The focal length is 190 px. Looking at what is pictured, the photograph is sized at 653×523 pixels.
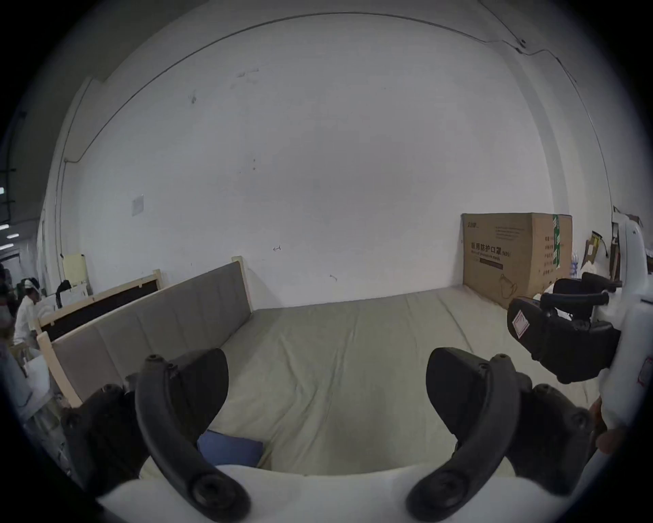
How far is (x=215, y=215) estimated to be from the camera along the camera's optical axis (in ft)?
3.857

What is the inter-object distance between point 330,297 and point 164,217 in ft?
4.829

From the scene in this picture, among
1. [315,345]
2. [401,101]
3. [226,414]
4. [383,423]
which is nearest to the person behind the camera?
[383,423]

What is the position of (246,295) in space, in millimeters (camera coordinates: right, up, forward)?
(-527, -213, 1186)

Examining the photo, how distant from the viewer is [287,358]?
0.692 meters

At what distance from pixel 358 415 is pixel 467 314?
739mm

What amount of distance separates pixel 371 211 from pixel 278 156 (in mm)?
690

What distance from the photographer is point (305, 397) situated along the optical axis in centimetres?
48.5

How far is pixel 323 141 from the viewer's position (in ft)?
3.484

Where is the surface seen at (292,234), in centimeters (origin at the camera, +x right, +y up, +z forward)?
(-21.3, 17.5, 118.0)

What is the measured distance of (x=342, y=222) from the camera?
3.781ft

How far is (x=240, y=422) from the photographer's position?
15.01 inches

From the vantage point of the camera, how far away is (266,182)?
112.6 cm

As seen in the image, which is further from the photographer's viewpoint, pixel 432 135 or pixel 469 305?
pixel 432 135

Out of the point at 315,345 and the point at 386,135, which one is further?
the point at 386,135

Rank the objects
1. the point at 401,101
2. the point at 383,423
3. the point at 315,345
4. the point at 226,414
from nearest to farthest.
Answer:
the point at 383,423
the point at 226,414
the point at 315,345
the point at 401,101

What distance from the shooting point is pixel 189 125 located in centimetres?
105.3

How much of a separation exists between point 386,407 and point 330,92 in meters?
1.658

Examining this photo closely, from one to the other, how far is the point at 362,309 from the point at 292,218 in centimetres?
68.2

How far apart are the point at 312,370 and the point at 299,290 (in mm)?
670

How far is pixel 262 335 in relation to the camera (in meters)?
0.894

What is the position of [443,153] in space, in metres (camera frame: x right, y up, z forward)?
(0.786, 0.734, 1.012)

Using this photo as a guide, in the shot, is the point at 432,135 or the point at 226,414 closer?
the point at 226,414
